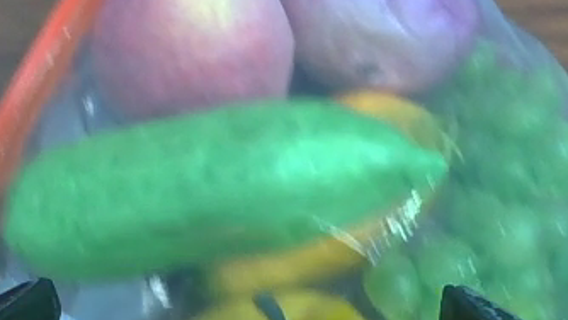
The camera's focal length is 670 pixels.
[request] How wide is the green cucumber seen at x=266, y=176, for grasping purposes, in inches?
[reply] 1.7 inches
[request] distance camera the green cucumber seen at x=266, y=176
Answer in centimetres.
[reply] 18.0 centimetres
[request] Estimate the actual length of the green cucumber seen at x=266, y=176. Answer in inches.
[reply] 4.7 inches
